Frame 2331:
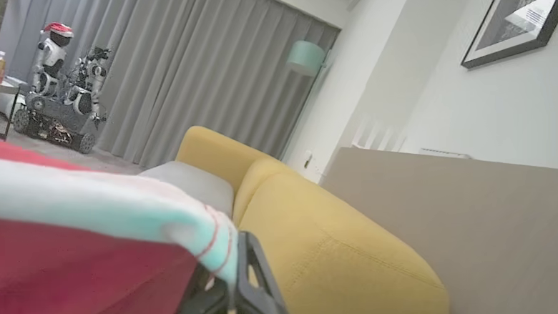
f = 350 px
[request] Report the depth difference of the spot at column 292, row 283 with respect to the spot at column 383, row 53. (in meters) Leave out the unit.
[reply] -1.38
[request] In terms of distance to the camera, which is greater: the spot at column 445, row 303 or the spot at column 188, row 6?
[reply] spot at column 188, row 6
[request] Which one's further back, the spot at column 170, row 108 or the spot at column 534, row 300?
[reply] spot at column 170, row 108
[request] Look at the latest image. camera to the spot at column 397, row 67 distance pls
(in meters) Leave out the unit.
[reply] 1.94
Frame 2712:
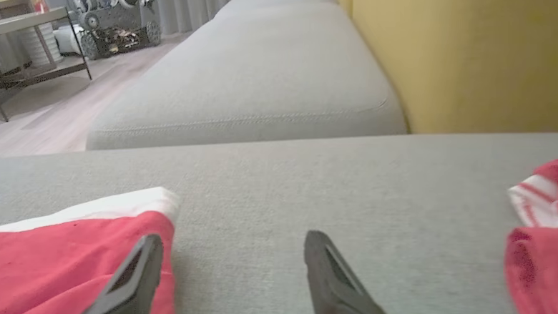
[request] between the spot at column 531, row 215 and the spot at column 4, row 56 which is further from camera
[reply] spot at column 4, row 56
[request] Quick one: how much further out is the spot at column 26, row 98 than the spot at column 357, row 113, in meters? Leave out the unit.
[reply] 1.62
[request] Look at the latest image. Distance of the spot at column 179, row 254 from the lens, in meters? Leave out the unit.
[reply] 0.23
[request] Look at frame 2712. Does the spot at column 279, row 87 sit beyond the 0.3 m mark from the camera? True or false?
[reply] True.
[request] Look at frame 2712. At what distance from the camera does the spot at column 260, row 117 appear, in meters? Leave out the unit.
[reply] 0.57
